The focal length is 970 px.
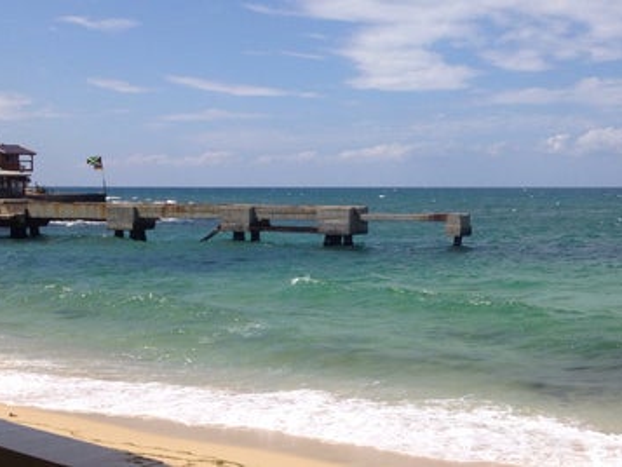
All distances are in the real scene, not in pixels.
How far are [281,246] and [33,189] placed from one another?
34640 mm

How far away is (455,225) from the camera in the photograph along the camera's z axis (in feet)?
125

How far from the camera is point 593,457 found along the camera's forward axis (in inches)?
346

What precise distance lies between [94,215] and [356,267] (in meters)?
15.6

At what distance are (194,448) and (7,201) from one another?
3871 cm

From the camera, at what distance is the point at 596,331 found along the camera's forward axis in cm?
1598

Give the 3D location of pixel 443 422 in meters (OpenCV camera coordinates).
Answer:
(1.40, 1.99, 10.19)

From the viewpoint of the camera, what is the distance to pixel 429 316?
18478 millimetres

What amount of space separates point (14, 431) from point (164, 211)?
37814mm

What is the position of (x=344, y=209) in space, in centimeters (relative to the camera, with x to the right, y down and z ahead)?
(130, -91, 3795)

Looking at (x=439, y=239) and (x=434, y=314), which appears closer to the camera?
(x=434, y=314)

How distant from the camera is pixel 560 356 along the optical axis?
14.0m

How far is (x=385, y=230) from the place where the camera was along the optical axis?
2286 inches

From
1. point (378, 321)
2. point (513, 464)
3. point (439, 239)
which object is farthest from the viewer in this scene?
point (439, 239)

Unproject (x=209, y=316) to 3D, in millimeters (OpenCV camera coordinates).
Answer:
(-1898, 1569, 18733)

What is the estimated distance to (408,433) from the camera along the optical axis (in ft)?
32.1

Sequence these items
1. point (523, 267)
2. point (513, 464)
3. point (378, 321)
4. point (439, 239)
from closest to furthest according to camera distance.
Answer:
point (513, 464), point (378, 321), point (523, 267), point (439, 239)

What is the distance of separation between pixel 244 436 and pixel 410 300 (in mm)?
11266

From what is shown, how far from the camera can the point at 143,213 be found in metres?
41.8

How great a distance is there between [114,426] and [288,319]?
8.13 meters

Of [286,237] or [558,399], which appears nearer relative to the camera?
[558,399]

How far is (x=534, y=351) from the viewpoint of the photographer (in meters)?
14.4

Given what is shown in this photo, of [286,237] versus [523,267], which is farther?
[286,237]
